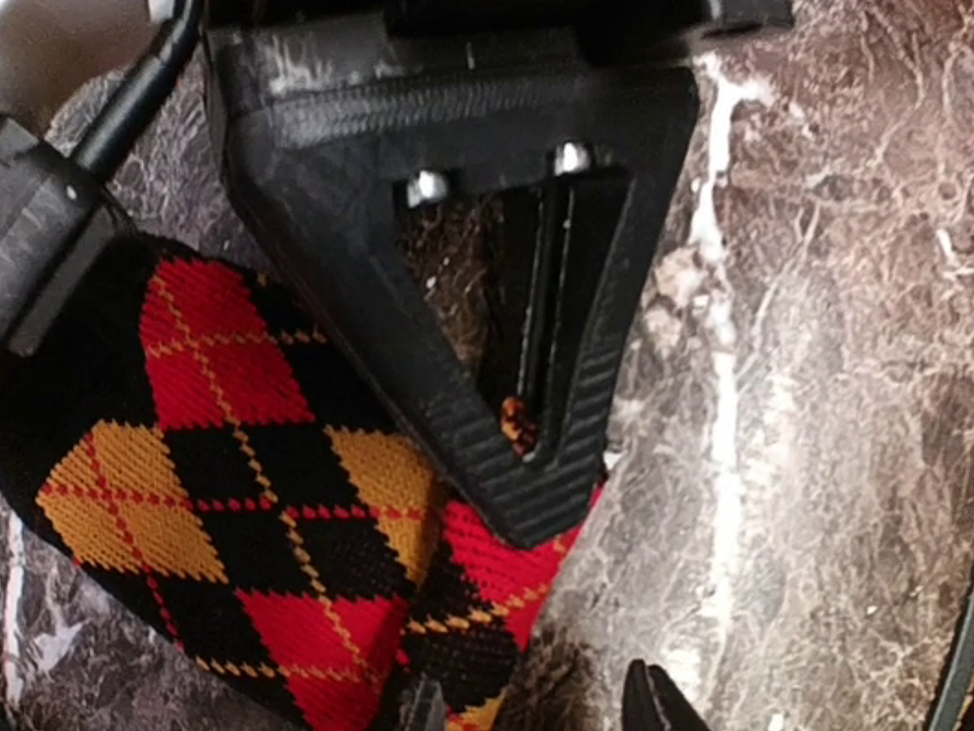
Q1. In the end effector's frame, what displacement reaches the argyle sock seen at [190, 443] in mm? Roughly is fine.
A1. Left: 69 millimeters, then up: 22 millimeters, then forward: 38 millimeters

